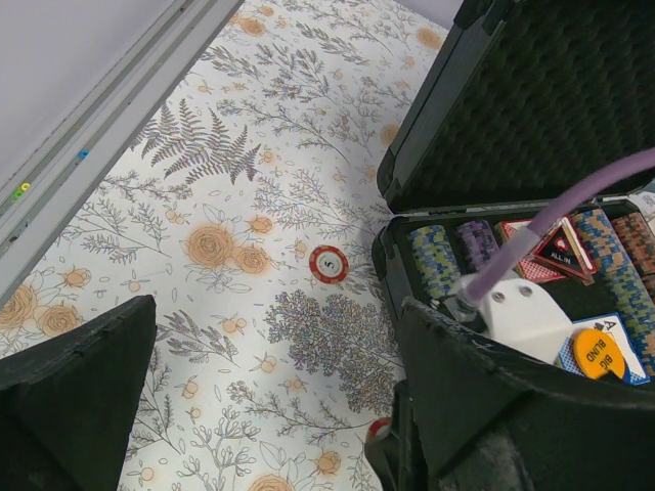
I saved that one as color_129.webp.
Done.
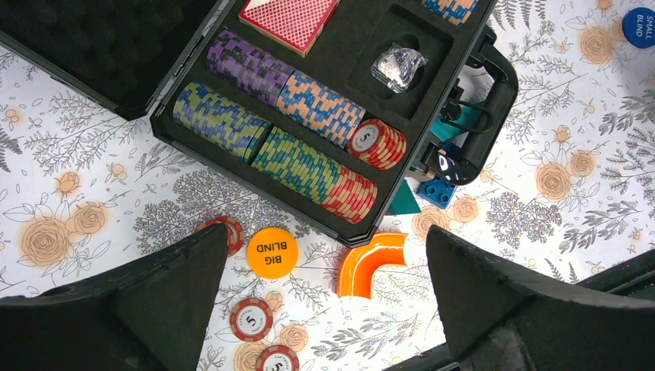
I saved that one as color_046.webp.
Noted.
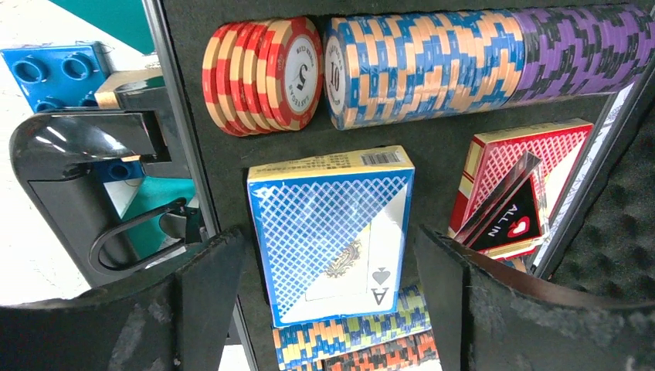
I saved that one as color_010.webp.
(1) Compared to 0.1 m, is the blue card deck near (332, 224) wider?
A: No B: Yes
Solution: A
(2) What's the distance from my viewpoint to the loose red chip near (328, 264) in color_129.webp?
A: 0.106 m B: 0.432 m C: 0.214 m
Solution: B
